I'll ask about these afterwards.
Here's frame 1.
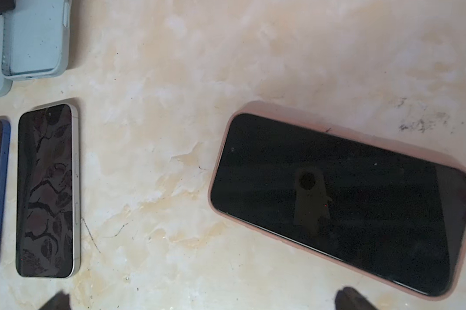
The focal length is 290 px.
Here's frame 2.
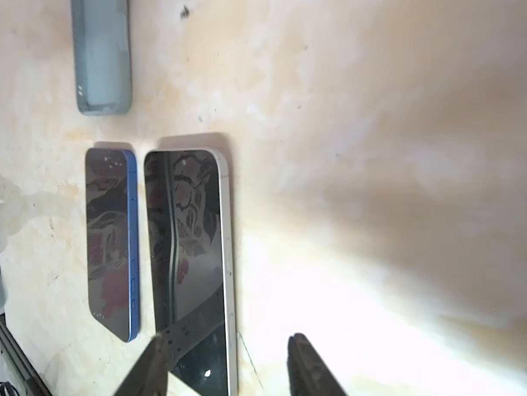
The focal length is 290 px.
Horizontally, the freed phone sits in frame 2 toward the left.
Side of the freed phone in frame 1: right.
